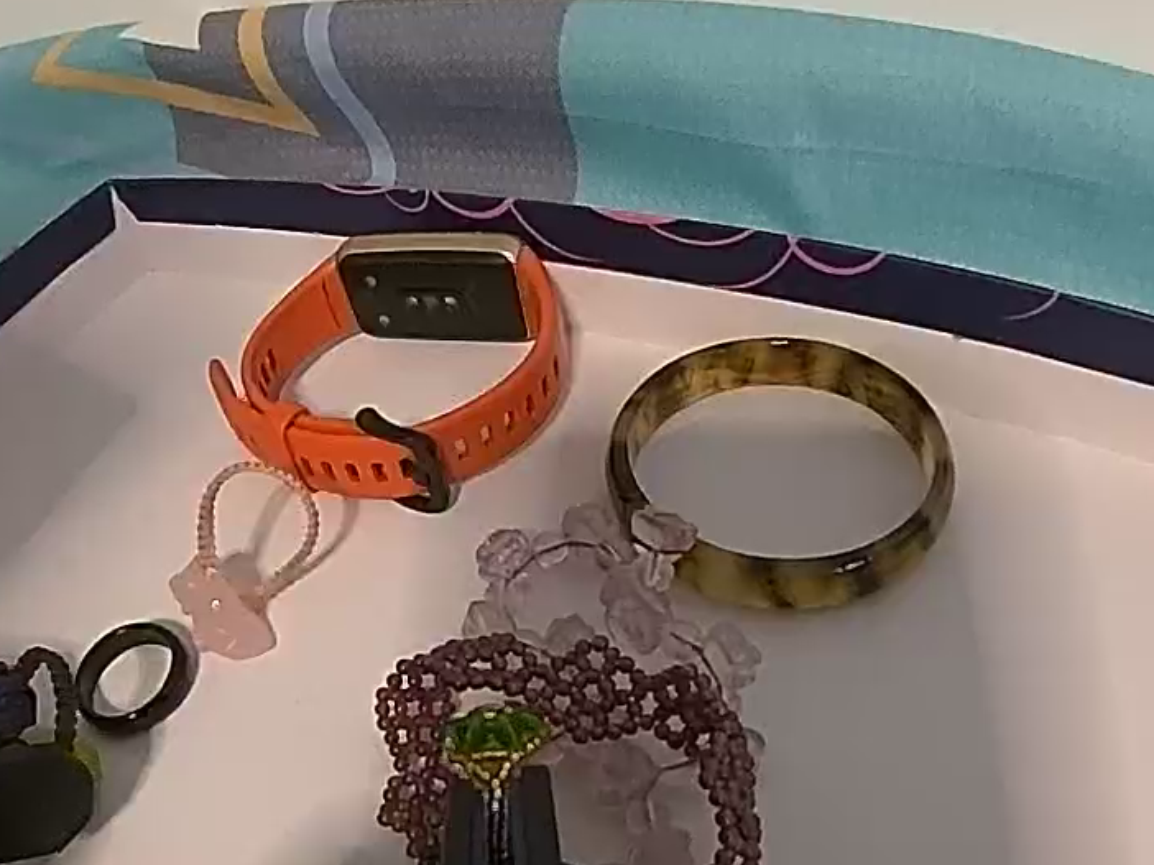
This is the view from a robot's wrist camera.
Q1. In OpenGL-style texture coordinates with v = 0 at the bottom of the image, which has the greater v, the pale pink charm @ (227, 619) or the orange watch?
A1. the orange watch

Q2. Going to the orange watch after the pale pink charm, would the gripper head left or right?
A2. right

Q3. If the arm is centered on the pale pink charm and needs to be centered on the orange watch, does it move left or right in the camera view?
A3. right

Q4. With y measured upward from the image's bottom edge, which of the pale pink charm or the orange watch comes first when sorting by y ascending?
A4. the pale pink charm

